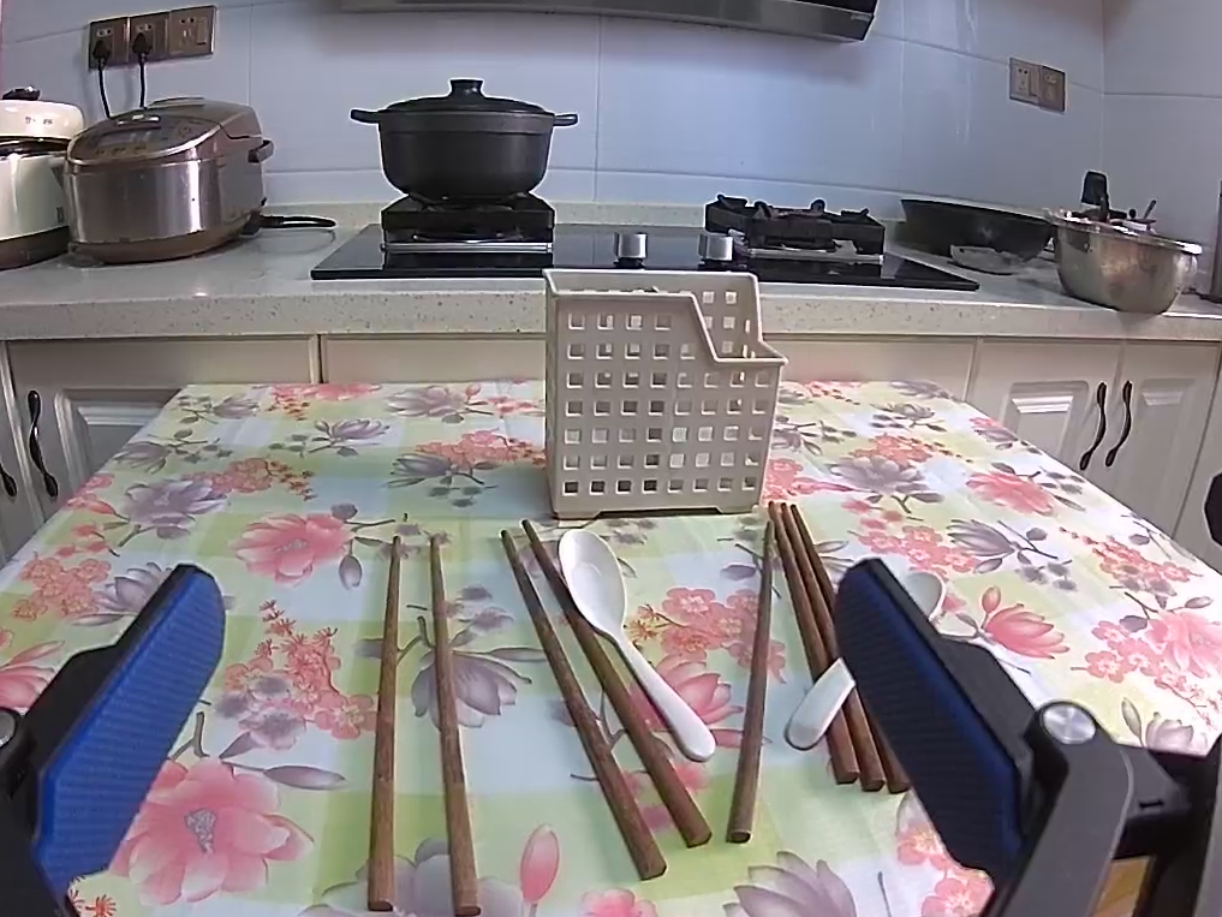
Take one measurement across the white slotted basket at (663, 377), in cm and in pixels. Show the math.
Real size ≈ 14.6 cm
Edges: (546, 394), (777, 393)
Size in pixels = √((777 − 546)² + (394 − 393)²) = 231 px
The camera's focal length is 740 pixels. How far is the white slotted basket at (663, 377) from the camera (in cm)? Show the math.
Distance = focal length × real size / size in pixels = 740 × 14.6 / 231 = 46.8 cm
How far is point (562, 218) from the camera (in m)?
1.241
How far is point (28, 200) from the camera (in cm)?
88.2
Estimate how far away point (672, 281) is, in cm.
50.9
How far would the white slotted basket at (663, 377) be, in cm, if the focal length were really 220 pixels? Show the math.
Distance = focal length × real size / size in pixels = 220 × 14.6 / 231 = 13.9 cm
